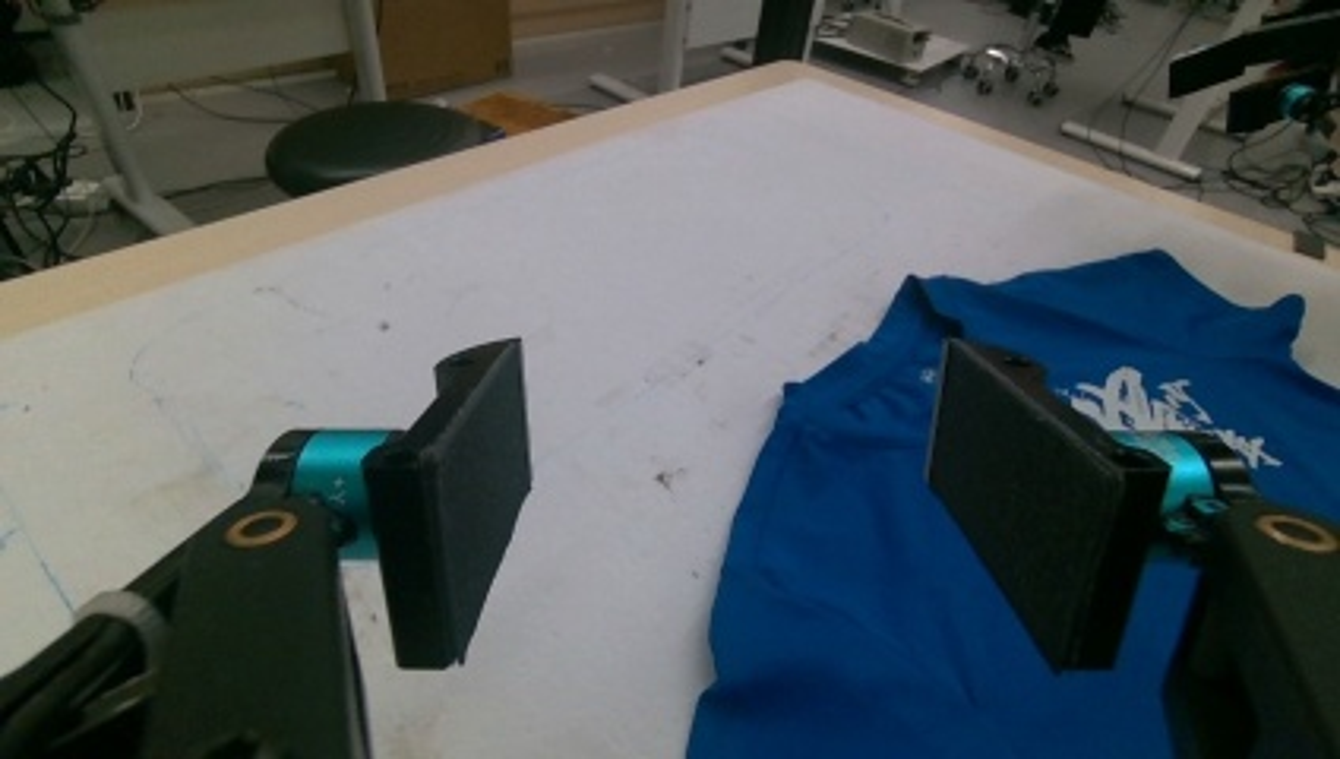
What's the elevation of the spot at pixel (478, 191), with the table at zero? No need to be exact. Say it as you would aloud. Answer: zero millimetres
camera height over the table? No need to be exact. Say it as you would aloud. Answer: two hundred nine millimetres
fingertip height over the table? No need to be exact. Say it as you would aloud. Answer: one hundred thirty-five millimetres
